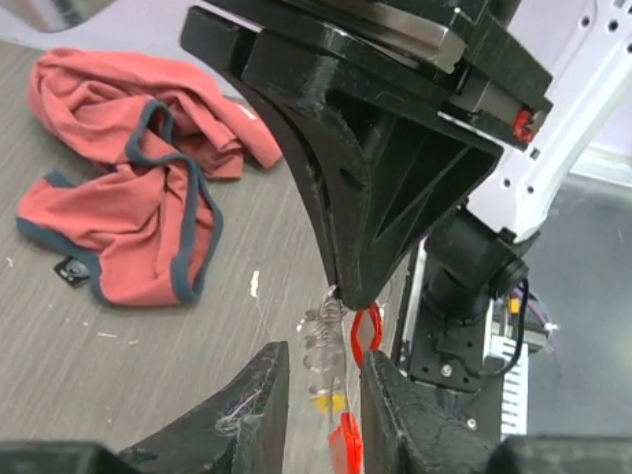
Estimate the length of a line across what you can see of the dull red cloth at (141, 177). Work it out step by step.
True size ≈ 24.5 cm
Opposite edges: (36, 115), (221, 225)
Size in the image = √((221 - 36)² + (225 - 115)²) = 215 px
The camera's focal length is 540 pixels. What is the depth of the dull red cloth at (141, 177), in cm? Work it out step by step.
Distance = focal length · true size / size in the image = 540 · 24.5 / 215 = 61.5 cm
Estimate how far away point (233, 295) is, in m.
0.54
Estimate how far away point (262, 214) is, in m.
0.61
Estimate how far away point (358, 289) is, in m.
0.20
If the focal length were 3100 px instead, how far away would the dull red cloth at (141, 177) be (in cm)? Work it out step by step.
Distance = focal length · true size / size in the image = 3100 · 24.5 / 215 = 353.3 cm
